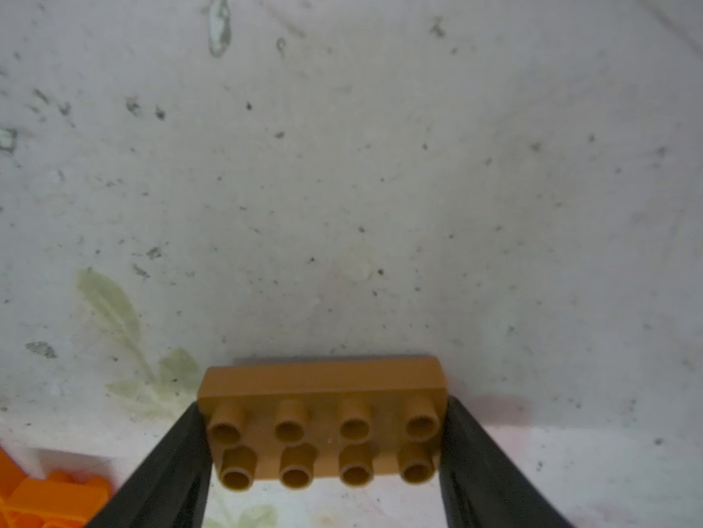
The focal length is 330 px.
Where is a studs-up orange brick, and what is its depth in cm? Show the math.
Position in the image: (349, 420)
Edges: (206, 430), (444, 419)
Span in the image = sqrt((444 - 206)^2 + (430 - 419)^2) = 238 px
Actual span: about 5.9 cm
Depth = focal length * actual span / span in the image = 330 * 5.9 / 238 = 8.2 cm
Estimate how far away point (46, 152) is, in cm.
8.2
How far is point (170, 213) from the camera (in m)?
0.08
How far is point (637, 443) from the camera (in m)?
0.10
